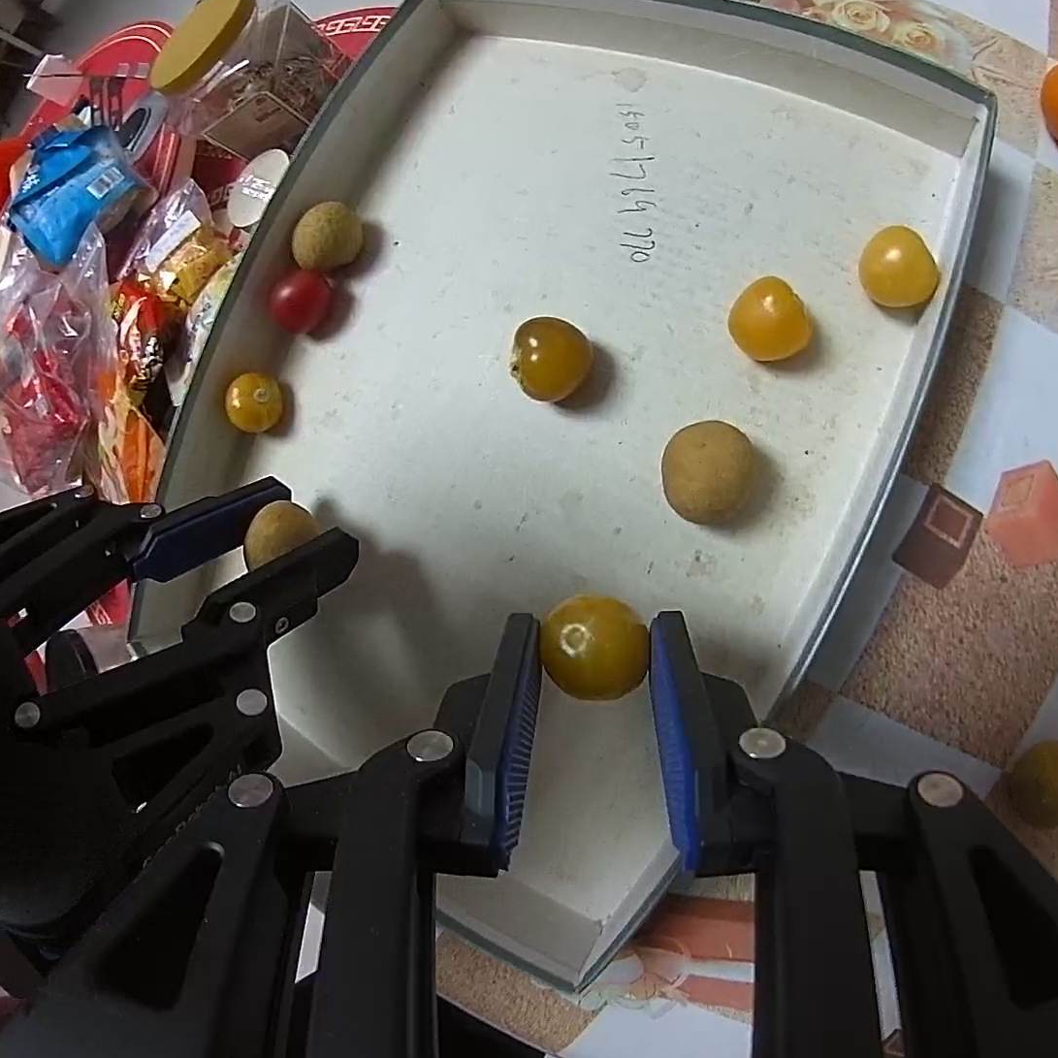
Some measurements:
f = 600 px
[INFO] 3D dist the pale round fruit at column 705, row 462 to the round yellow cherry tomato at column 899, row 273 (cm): 7.5
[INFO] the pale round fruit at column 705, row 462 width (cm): 2.3
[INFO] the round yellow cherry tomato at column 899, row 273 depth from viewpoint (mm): 137
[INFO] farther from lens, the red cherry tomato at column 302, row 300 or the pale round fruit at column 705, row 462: red cherry tomato
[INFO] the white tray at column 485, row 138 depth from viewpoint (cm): 18.7
